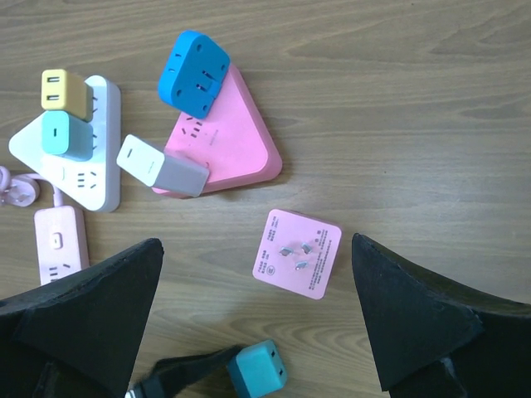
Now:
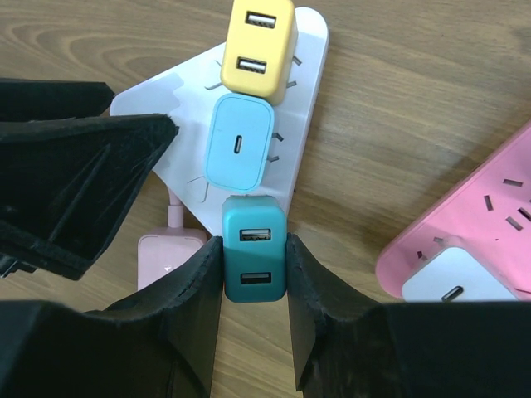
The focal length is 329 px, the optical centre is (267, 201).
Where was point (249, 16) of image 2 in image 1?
[49, 79]
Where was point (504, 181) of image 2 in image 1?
[187, 119]
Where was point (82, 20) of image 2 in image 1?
[3, 116]
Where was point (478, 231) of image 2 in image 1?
[182, 145]
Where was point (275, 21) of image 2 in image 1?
[59, 78]
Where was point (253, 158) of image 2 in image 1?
[62, 136]
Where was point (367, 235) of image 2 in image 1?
hidden
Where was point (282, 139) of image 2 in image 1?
[96, 136]
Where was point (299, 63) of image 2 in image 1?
[96, 99]
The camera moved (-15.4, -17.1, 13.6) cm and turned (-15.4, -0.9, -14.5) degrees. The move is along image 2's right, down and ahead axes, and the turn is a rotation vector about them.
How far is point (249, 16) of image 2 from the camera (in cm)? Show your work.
In image 1: (49, 79)
Lens distortion: small
Corrected for the turn = (49, 79) rotated by (15.4, 0.9, 14.5) degrees = (74, -96)
Disparity in x = 74 - 249 = -175 px
Pixels from centre = 74 - 267 = -193 px
Depth = (focal length * move right - pixels from centre * move ahead) / disparity = (329 * (-15.4) - (-193) * 13.6) / (-175) = (-5066.6 - (-2624.8)) / (-175) = -2441.8 / (-175) = 14.0 cm
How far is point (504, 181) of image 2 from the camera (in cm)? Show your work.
In image 1: (187, 119)
Lens distortion: small
Corrected for the turn = (187, 119) rotated by (15.4, 0.9, 14.5) degrees = (221, -3)
Disparity in x = 221 - 504 = -283 px
Pixels from centre = 221 - 267 = -46 px
Depth = (focal length * move right - pixels from centre * move ahead) / disparity = (329 * (-15.4) - (-46) * 13.6) / (-283) = (-5066.6 - (-625.6)) / (-283) = -4441 / (-283) = 15.7 cm
